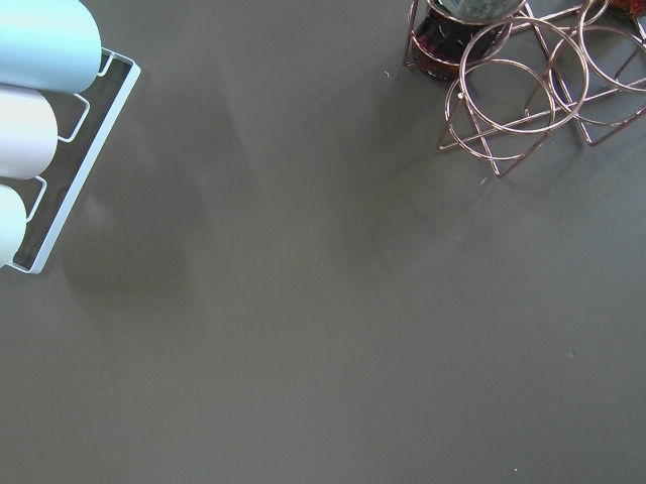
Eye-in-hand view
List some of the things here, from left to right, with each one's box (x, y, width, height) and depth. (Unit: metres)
white cylinder: [0, 0, 101, 94], 0.354 m
white cylinder: [0, 86, 58, 93], 0.365 m
white cylinder: [0, 185, 26, 81], 0.373 m
white metal rack: [7, 48, 134, 226], 0.456 m
copper wire rack: [404, 0, 242, 177], 0.323 m
glass spice jar: [412, 0, 93, 81], 0.399 m

